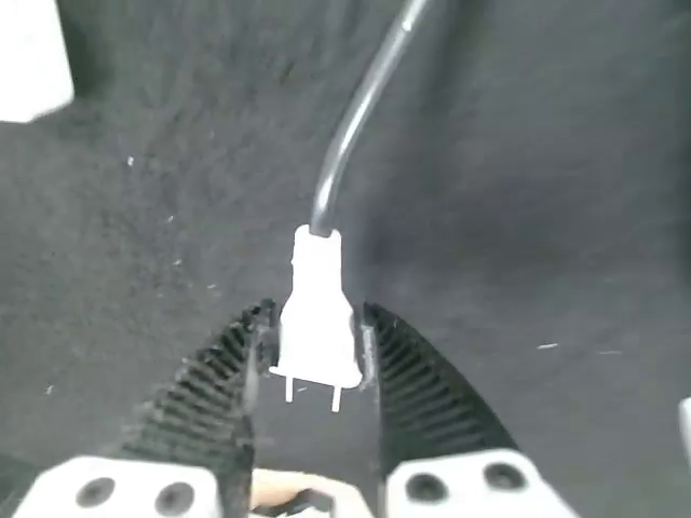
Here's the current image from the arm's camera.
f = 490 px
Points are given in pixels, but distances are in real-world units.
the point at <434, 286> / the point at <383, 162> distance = 4.5 cm
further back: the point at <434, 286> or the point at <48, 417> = The point at <48, 417>
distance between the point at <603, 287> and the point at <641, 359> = 3.5 cm
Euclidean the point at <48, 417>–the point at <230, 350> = 13.8 cm
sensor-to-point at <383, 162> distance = 13.6 cm
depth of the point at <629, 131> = 12.7 cm
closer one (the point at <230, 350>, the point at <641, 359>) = The point at <230, 350>
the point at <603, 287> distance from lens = 15.3 cm
